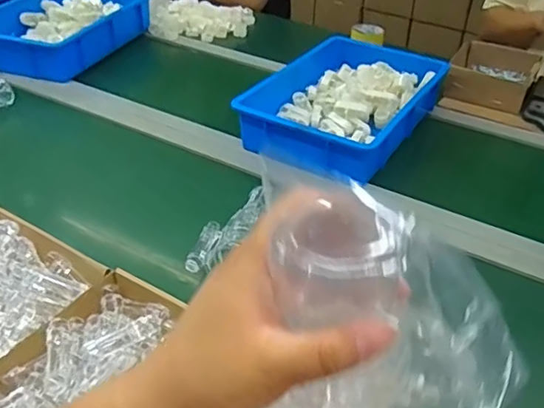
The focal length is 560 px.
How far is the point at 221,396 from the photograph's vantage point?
232 millimetres

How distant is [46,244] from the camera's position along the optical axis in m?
0.72

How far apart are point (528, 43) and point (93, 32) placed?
3.476 ft

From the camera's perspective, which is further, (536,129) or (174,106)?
(174,106)

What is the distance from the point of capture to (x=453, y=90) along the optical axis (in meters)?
1.23

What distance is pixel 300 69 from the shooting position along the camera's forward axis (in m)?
1.13

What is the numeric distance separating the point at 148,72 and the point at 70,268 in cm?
90.9

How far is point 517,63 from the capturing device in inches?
49.75

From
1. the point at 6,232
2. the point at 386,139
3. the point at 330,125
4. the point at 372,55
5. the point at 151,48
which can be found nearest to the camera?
the point at 6,232

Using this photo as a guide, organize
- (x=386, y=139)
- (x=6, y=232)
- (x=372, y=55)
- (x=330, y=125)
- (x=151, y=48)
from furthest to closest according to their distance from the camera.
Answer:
(x=151, y=48)
(x=372, y=55)
(x=330, y=125)
(x=386, y=139)
(x=6, y=232)

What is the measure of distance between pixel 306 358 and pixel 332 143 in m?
0.70

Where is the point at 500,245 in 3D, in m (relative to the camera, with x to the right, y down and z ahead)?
(0.345, 0.062, 0.822)

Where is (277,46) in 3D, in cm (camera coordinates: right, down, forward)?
(1.6, -42.9, 152.2)

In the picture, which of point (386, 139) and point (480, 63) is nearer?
point (386, 139)

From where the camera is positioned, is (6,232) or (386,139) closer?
(6,232)

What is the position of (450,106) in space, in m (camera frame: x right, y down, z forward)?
(0.393, -0.214, 1.205)

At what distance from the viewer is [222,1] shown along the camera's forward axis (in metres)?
1.68

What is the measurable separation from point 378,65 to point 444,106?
0.17 m

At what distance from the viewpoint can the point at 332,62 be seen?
1.19 metres

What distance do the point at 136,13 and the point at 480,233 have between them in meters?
1.00

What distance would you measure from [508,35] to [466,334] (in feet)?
4.53

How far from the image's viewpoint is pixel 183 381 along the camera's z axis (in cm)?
23.5

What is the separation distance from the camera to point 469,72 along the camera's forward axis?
1.23 metres
